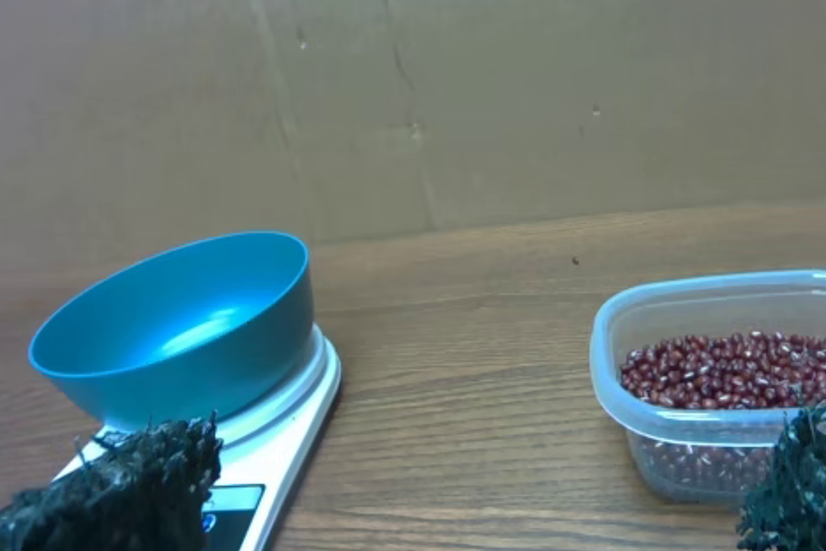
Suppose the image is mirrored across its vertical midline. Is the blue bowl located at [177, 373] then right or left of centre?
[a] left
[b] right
[b]

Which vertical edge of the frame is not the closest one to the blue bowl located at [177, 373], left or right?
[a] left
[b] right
[b]

